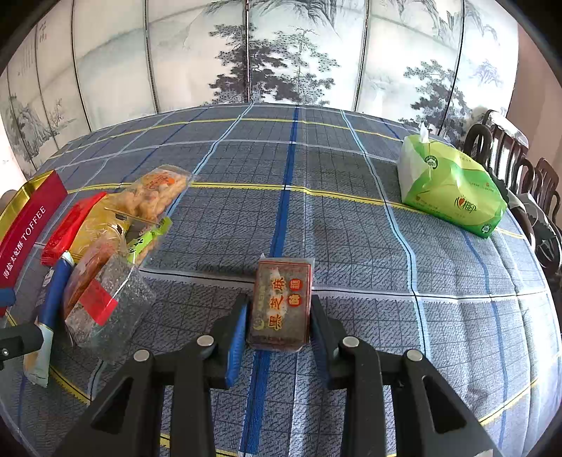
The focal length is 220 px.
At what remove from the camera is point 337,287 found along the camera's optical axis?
0.445 feet

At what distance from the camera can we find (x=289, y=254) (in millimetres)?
153

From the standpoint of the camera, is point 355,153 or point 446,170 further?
point 355,153

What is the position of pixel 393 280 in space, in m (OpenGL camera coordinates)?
(0.084, -0.026, -0.138)

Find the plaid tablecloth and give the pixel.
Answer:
(316,176)

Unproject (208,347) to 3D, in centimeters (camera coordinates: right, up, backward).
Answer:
(-2.6, -3.9, -7.2)

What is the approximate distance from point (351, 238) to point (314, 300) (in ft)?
0.251

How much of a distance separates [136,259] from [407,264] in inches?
8.12

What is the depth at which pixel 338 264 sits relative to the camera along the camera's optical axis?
14.7cm

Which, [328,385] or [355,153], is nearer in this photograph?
[328,385]

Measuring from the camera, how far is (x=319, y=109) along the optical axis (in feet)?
1.368

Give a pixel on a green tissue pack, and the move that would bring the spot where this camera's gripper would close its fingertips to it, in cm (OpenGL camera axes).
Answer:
(450, 190), offset (17.2, 8.9, -3.0)

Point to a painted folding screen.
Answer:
(281,53)

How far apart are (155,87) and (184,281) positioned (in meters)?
1.124

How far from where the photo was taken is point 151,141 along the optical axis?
0.305m

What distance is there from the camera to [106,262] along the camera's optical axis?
0.355 ft

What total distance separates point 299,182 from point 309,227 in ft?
0.212

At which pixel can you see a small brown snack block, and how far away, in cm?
[281,302], 10.5 cm

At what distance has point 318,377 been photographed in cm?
9.9

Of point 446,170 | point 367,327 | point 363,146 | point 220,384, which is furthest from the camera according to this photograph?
point 363,146

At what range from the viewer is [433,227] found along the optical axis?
0.588ft
